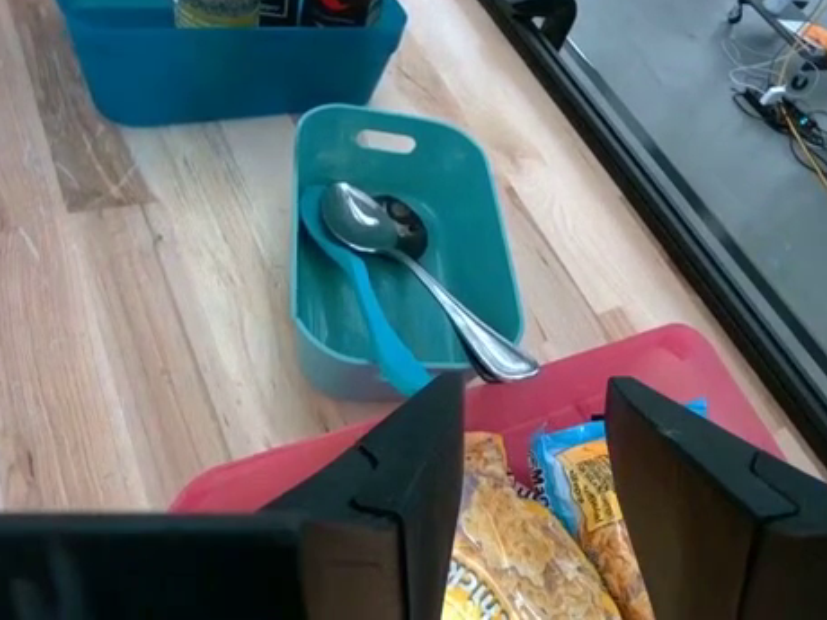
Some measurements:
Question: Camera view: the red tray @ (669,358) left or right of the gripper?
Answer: The red tray @ (669,358)? right.

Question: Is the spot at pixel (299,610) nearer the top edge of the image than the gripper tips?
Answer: No.

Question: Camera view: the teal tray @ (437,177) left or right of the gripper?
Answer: The teal tray @ (437,177)? left.

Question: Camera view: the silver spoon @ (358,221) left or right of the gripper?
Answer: The silver spoon @ (358,221)? left.

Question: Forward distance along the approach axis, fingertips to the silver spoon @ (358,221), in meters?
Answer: 0.222 m or so.

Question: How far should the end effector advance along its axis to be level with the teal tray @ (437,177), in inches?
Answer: I'd say 10.2 in.

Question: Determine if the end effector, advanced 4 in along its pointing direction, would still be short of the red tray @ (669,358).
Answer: yes

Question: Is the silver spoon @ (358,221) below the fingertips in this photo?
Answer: No.

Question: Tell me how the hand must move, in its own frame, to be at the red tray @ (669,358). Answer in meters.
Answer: The gripper should go 0.084 m right, 0.078 m down and 0.174 m forward.

